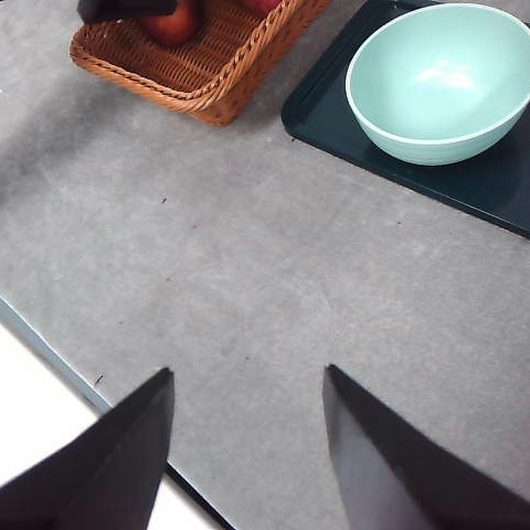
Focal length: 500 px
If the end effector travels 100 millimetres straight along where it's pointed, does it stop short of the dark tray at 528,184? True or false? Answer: true
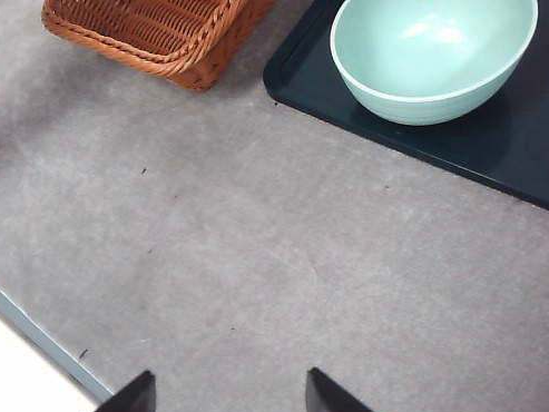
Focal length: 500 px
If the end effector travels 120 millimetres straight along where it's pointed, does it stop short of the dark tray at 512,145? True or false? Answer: true
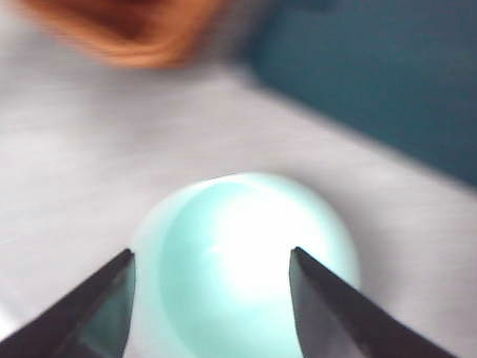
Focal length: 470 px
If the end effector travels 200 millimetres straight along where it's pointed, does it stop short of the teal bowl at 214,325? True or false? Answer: false
